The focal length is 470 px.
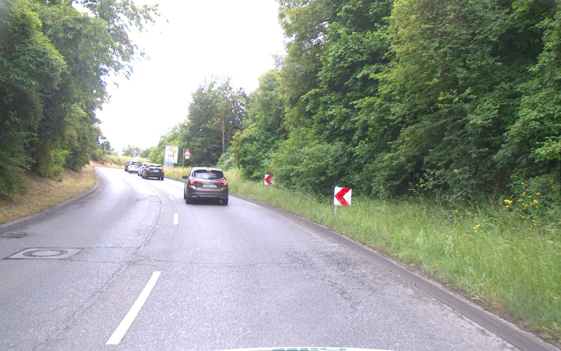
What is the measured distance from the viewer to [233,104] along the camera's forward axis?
69.7 metres

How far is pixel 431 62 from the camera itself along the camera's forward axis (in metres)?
10.9

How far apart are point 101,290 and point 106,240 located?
405 centimetres

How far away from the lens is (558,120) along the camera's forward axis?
8097mm

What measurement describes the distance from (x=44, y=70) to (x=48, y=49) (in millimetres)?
562

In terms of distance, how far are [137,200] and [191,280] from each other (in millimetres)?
14579

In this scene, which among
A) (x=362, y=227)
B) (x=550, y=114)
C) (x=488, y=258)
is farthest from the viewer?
(x=362, y=227)

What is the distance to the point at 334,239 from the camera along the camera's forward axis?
10897 mm

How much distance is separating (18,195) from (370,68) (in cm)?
1324

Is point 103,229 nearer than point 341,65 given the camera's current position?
Yes

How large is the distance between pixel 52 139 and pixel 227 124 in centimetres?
5044

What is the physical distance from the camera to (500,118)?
1050 cm

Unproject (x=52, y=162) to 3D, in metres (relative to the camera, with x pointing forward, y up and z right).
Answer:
(22.40, 0.45, -11.04)

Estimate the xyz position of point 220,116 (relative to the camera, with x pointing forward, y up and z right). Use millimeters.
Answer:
(66125, 7529, -9006)

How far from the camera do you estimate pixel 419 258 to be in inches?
281

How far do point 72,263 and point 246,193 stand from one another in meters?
17.3

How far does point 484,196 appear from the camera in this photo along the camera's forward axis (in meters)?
10.7

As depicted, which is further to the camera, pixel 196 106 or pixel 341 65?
pixel 196 106

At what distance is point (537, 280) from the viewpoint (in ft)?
15.6

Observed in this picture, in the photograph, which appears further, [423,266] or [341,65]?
[341,65]

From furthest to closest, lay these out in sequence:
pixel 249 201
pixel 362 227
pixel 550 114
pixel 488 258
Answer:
pixel 249 201, pixel 362 227, pixel 550 114, pixel 488 258

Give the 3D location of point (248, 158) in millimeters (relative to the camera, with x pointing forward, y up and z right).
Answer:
(32688, 958, -2550)

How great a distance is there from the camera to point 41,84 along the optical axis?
1476 cm
